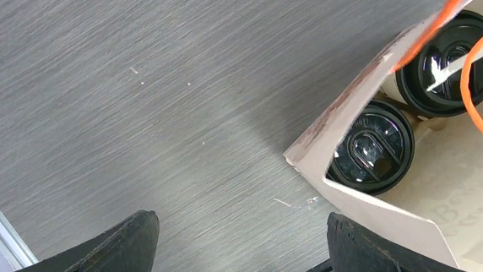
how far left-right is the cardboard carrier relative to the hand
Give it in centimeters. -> 17.7 centimeters right.
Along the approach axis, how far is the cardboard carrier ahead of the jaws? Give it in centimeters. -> 7.7 centimeters.
